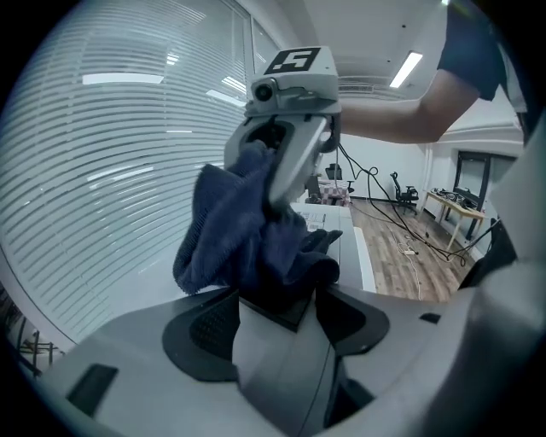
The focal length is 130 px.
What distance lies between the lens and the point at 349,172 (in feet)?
8.921

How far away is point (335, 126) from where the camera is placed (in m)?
0.117

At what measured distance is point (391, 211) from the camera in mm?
2254

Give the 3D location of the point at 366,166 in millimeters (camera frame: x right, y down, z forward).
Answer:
(2262, -1294, 2613)

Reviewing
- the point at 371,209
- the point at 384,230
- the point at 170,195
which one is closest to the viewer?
the point at 170,195

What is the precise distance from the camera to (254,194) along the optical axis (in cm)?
9.2

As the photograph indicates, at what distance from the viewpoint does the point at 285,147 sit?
0.108 metres

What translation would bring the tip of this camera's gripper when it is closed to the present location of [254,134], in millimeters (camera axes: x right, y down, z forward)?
(-29, -148, 16)

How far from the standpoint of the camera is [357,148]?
255.4 cm

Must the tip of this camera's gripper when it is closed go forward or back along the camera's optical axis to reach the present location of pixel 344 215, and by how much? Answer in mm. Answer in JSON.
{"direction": "forward", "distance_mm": 158}

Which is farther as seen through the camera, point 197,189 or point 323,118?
point 323,118

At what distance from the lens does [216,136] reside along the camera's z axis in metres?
0.454

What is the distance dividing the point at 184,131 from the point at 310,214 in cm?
48.7

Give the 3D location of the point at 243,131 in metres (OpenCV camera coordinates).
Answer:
(-0.034, -0.100, 0.126)

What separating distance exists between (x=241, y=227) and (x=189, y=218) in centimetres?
42.3

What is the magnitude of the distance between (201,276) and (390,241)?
221.5 cm

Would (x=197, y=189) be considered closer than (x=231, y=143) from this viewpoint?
Yes

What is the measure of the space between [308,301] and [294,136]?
15.0 cm

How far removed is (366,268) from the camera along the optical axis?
0.440 meters

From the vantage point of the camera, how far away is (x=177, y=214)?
0.363 metres

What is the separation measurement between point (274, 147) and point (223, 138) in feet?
1.653

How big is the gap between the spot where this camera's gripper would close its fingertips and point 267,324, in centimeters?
4.3

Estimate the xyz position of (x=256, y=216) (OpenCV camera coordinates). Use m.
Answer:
(-0.013, -0.002, 0.091)

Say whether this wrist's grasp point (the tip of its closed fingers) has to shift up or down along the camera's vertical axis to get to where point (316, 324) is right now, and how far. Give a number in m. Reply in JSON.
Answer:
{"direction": "down", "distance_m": 0.035}

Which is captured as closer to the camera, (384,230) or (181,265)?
(181,265)

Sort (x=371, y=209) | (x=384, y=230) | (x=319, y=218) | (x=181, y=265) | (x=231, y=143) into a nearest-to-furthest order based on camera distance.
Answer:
(x=181, y=265), (x=231, y=143), (x=319, y=218), (x=384, y=230), (x=371, y=209)

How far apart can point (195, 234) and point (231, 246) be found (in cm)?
2.5
